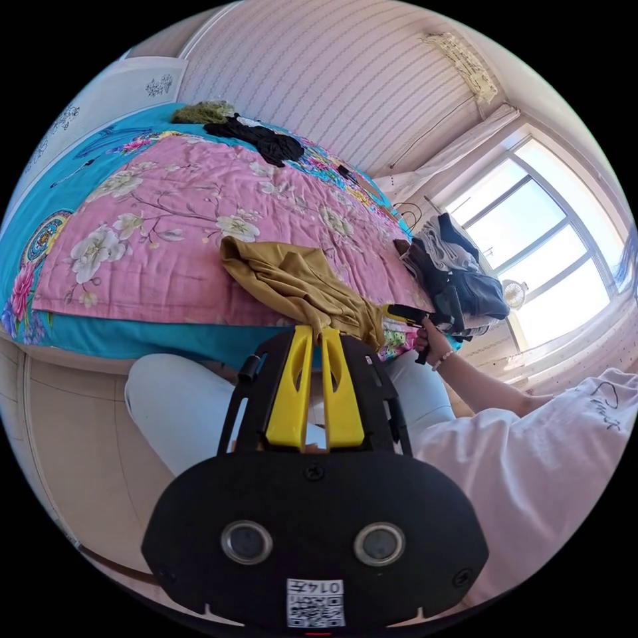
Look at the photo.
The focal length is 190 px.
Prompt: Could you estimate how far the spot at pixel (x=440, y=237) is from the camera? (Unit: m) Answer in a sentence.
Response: The spot at pixel (x=440, y=237) appears at a camera distance of 0.73m.

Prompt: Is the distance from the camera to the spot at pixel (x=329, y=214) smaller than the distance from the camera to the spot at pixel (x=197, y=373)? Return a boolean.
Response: False

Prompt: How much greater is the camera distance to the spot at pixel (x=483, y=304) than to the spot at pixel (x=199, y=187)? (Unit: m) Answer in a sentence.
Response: The spot at pixel (x=483, y=304) is farther from the camera than the spot at pixel (x=199, y=187) by 0.30m.

